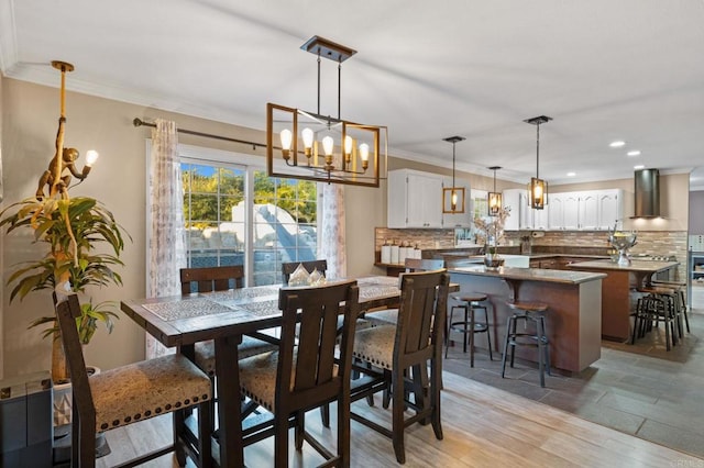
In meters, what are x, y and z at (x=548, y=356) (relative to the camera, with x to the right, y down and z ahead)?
(1.84, 1.15, 3.61)

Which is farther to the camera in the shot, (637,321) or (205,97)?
(637,321)

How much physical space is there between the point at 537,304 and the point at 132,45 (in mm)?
3854

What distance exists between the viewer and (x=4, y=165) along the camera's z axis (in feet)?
9.23

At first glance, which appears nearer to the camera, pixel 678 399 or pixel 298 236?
pixel 678 399

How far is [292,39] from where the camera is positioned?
243 cm

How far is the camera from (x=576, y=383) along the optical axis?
334cm

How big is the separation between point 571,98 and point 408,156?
270 centimetres

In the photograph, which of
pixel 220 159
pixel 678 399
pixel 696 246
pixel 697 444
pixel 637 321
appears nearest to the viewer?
pixel 697 444

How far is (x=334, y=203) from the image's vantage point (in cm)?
476

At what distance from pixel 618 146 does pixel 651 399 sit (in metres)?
3.67

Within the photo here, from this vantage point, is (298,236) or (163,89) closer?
(163,89)

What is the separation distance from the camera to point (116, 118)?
329cm

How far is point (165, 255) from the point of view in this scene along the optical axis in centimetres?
339

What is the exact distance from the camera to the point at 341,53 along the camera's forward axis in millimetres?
2549

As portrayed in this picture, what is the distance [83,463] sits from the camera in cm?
159

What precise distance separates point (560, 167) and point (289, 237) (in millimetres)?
5206

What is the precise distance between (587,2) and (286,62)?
1862 millimetres

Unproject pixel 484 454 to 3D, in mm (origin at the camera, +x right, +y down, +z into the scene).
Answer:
(790, 1314, 2295)

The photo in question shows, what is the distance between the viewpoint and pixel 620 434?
2494mm

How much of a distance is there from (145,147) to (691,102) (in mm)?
4955

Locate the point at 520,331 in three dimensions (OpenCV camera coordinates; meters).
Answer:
(1.74, 1.01, 3.98)

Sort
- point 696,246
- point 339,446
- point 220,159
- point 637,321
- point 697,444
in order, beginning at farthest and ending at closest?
point 696,246 > point 637,321 > point 220,159 > point 697,444 > point 339,446
